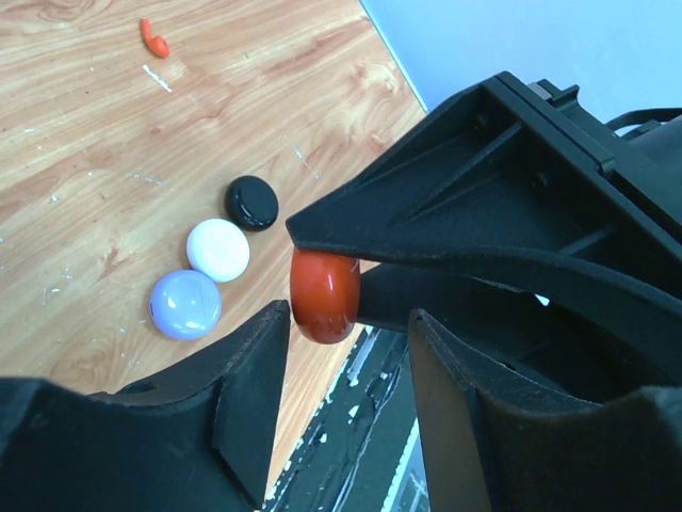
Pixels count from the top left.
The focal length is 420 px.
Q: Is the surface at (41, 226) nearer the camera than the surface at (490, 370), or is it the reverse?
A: the surface at (490, 370)
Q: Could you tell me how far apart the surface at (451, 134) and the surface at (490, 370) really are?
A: ~8.3 centimeters
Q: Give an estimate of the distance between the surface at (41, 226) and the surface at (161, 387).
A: ~24.3 centimeters
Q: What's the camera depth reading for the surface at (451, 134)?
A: ~13.8 centimeters
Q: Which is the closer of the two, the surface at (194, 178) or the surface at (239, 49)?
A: the surface at (194, 178)
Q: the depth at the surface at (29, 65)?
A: ~26.9 centimeters
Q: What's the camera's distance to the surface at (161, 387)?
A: ~7.2 centimeters
